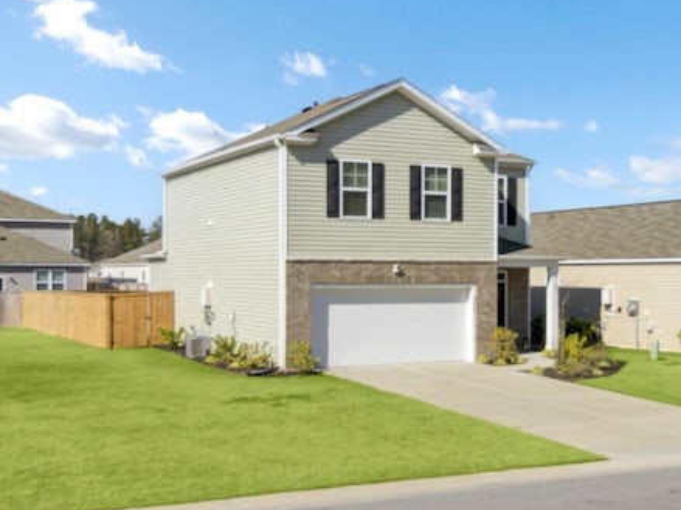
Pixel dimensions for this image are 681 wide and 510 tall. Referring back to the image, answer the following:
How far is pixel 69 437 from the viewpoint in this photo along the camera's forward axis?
1239 centimetres

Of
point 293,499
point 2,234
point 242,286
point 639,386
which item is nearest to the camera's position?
point 293,499

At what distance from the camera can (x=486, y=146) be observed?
2268cm

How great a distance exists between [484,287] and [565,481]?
1278 cm

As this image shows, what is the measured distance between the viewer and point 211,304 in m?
24.8

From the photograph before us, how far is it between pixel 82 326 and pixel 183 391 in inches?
491

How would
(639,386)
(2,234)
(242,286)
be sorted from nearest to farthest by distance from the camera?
(639,386), (242,286), (2,234)

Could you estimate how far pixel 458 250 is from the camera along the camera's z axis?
2254 cm

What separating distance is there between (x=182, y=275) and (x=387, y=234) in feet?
28.5

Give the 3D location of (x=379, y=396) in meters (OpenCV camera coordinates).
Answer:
(0.76, 2.76, 16.72)

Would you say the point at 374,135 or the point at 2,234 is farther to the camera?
the point at 2,234

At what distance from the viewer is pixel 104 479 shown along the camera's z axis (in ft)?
32.7

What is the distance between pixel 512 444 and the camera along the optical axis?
12.3 meters

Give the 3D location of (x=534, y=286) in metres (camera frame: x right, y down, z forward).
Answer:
(7.14, 1.14, 31.30)

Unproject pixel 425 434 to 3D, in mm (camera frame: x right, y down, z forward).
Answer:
(1289, 2715, 12896)

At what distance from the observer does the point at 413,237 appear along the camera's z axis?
22.0 metres

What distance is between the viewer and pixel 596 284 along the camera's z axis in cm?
2950

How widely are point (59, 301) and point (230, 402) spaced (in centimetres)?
1736

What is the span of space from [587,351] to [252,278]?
8638mm

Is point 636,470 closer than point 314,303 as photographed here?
Yes

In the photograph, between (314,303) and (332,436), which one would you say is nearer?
(332,436)

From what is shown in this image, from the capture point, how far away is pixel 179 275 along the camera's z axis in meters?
27.8

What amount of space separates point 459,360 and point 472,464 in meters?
11.9
